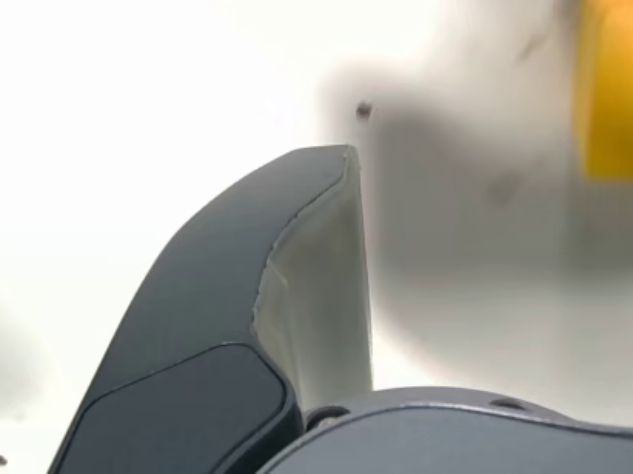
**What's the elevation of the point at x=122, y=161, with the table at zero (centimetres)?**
0.0 cm

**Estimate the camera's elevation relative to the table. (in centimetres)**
17.4 cm

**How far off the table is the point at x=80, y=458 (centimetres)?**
13.9 cm

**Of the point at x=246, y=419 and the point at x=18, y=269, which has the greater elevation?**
the point at x=246, y=419

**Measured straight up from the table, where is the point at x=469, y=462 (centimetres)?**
13.5 cm

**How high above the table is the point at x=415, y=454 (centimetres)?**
13.5 cm

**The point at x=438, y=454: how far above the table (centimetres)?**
13.5 cm

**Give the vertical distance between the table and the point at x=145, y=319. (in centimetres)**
11.9 cm

